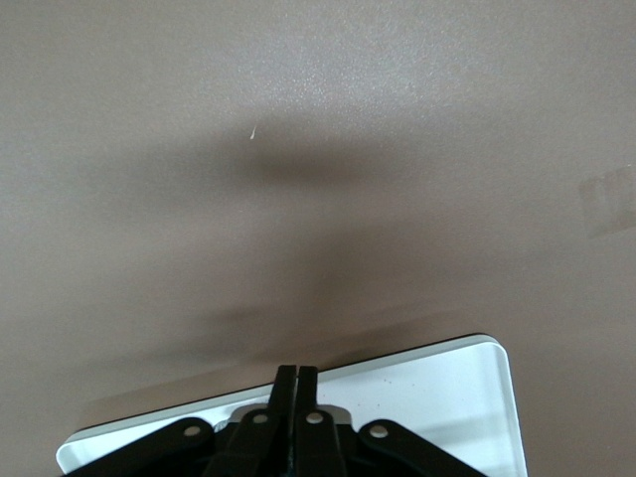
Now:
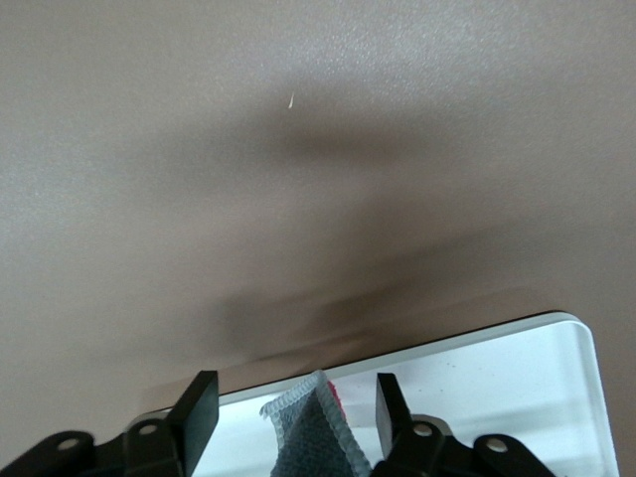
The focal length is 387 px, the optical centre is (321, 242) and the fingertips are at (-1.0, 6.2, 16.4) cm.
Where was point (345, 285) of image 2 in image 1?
[292, 304]
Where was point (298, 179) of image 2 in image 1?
[255, 203]
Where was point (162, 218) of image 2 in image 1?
[119, 231]
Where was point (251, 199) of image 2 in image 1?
[210, 219]
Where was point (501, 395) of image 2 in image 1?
[431, 409]
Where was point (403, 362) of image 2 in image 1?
[345, 377]
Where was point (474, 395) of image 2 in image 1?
[407, 409]
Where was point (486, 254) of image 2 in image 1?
[421, 281]
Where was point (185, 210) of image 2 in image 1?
[143, 225]
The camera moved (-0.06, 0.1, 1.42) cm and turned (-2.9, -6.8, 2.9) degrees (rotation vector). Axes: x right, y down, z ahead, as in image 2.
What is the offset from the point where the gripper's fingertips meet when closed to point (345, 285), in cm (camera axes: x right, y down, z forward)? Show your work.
Same point in image 1: (292, 304)
Lens distortion: small
With the camera's turn undone = (292, 304) rotated by (2.9, 6.8, -2.9) degrees = (341, 284)
Parallax in x = 341 − 345 = -4 px, too small to triangulate
Depth ≈ 17.6 cm
Right of the camera = (x − centre x) × depth ÷ focal length = (345 − 321) × 17.6 ÷ 387 = 1.1 cm
Down from the camera = (y − centre y) × depth ÷ focal length = (285 − 242) × 17.6 ÷ 387 = 2.0 cm
Offset = (right, down, depth) − fingertips = (1.1, 2.0, 17.6) − (-1.0, 6.2, 16.4) = (2.1, -4.2, 1.2) cm
Between the fingers? no
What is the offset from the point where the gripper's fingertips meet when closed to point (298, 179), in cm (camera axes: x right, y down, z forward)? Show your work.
Same point in image 1: (255, 203)
Lens distortion: small
With the camera's turn undone = (255, 203) rotated by (2.9, 6.8, -2.9) degrees = (299, 186)
Parallax in y = 186 − 179 = 7 px, too small to triangulate
Depth ≈ 16.1 cm
Right of the camera = (x − centre x) × depth ÷ focal length = (298 − 321) × 16.1 ÷ 387 = -1.0 cm
Down from the camera = (y − centre y) × depth ÷ focal length = (179 − 242) × 16.1 ÷ 387 = -2.6 cm
Offset = (right, down, depth) − fingertips = (-1.0, -2.6, 16.1) − (-1.0, 6.2, 16.4) = (0.0, -8.8, -0.3) cm
Between the fingers? no
